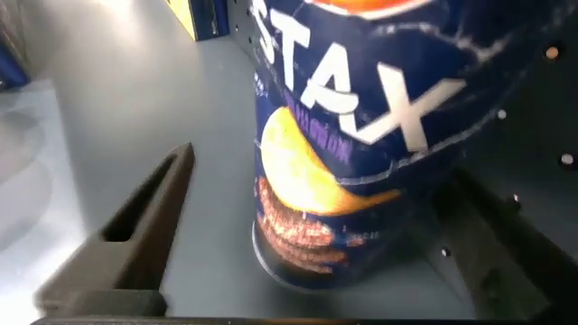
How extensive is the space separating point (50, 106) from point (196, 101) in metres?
0.11

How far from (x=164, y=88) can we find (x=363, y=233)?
217mm

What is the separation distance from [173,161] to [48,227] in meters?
0.13

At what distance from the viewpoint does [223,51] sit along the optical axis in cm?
28.0

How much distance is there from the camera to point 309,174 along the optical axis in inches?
3.18

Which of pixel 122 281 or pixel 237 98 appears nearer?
pixel 122 281

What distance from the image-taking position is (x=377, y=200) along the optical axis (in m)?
0.07

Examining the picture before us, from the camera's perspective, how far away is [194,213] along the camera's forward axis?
18.4 centimetres

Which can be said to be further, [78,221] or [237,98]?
[237,98]

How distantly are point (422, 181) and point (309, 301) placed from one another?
0.11 metres

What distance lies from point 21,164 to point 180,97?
4.57 inches

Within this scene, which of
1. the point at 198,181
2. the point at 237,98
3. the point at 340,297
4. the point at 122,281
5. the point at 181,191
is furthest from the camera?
the point at 237,98

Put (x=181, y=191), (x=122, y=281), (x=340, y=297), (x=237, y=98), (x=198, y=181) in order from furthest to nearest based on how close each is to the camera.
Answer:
(x=237, y=98) > (x=198, y=181) > (x=340, y=297) > (x=181, y=191) > (x=122, y=281)

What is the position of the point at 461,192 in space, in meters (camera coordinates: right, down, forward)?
(0.054, 0.009, 0.093)

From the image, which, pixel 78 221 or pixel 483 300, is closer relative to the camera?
pixel 483 300

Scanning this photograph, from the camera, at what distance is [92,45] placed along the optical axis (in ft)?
0.92

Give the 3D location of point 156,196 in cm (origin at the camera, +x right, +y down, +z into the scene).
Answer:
(-3.9, 1.0, 8.9)

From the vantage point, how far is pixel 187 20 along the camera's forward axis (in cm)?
27.9

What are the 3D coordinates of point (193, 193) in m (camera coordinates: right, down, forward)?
(-0.061, 0.020, 0.192)

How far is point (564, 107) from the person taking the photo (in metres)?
0.09

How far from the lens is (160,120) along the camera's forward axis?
0.22 meters

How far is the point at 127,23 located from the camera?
0.30m
